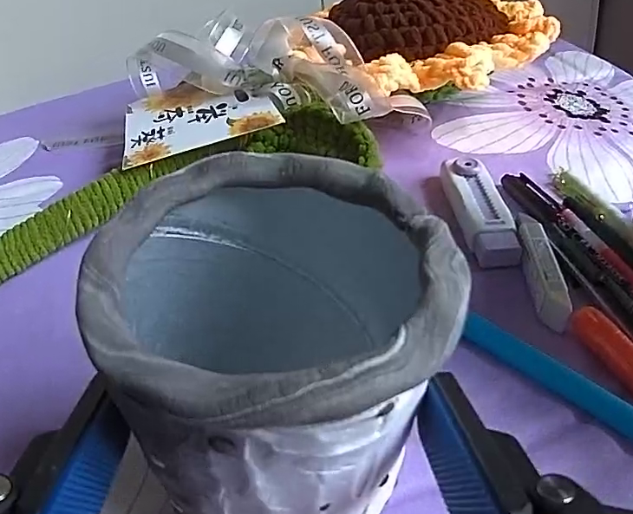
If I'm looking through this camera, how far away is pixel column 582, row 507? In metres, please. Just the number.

0.071

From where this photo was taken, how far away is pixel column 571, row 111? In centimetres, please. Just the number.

35.2

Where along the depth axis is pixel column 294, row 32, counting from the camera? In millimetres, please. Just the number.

269

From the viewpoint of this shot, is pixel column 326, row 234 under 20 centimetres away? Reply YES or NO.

YES

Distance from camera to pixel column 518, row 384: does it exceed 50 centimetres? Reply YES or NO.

NO

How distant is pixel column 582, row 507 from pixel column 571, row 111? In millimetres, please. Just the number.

349

